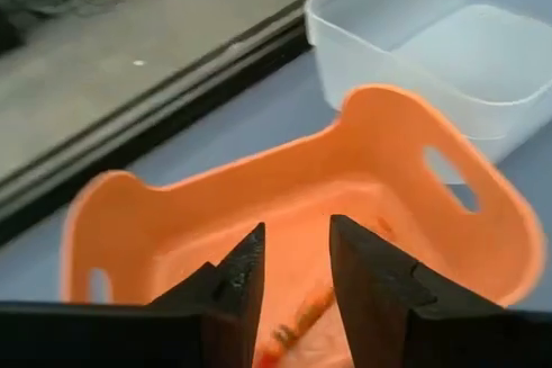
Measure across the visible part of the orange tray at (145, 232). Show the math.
Physical size: about 16.2 cm
Edges: (63, 253), (510, 184)
Apparent size = sqrt((510 - 63)^2 + (253 - 184)^2) = 452 px
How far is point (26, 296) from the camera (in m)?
0.197
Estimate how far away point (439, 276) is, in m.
0.069
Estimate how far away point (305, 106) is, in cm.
24.9
